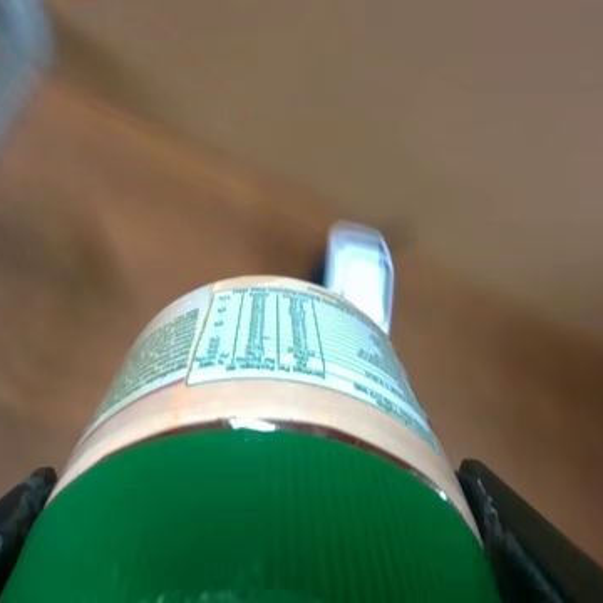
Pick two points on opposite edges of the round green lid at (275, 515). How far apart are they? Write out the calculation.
Real span ~ 5.4 cm
Endpoints: (41, 515), (459, 515)
Apparent span = 459 - 41 = 418 px
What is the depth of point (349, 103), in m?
0.592
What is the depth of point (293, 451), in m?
0.064
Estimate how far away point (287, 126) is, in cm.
63.7
